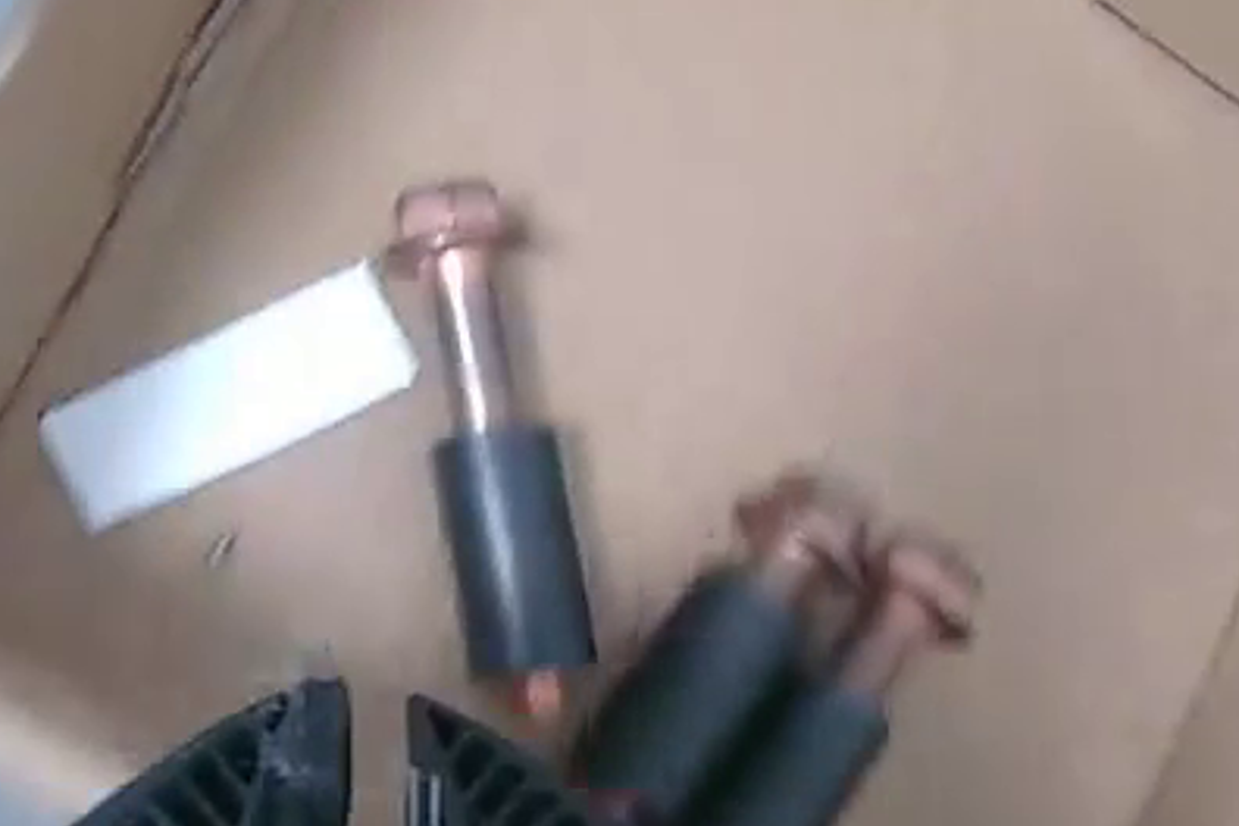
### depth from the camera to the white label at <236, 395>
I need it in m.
0.199 m

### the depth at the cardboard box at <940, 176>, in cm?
22.8 cm

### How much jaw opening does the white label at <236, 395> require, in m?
0.019 m

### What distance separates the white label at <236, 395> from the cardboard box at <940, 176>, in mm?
119 mm

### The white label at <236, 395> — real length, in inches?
2.0 in

